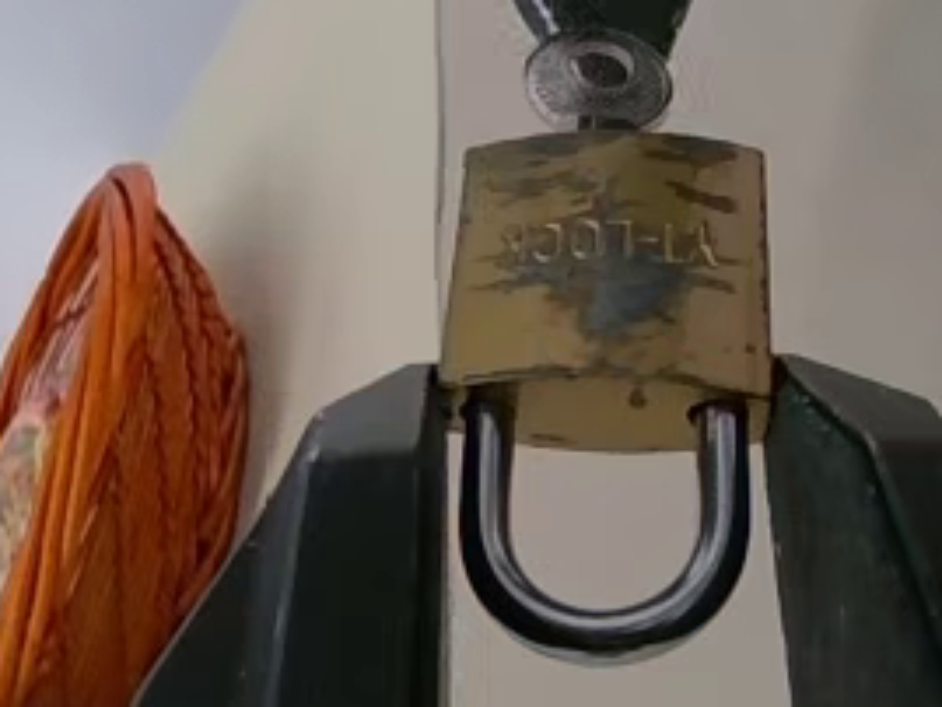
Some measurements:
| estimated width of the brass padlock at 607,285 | 2cm |
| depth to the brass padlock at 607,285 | 9cm |
